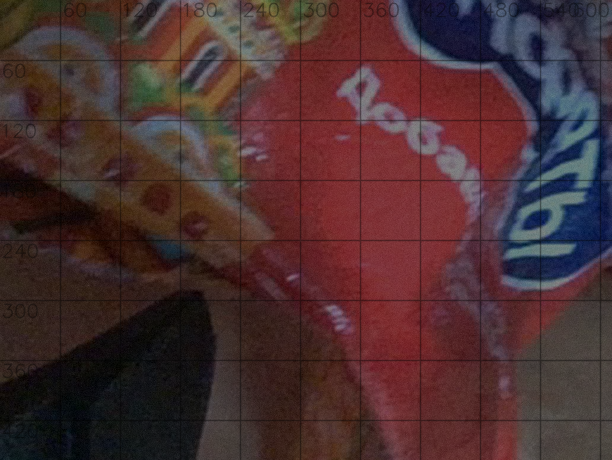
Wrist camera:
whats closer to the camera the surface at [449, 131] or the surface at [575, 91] The surface at [449, 131]
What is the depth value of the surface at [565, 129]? About 16.6cm
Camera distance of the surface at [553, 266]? About 19.4cm
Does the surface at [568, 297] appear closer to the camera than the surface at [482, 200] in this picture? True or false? False
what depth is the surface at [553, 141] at About 16.5cm
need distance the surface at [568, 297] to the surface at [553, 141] About 5.5cm
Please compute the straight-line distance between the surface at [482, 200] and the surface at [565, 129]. About 3.0cm
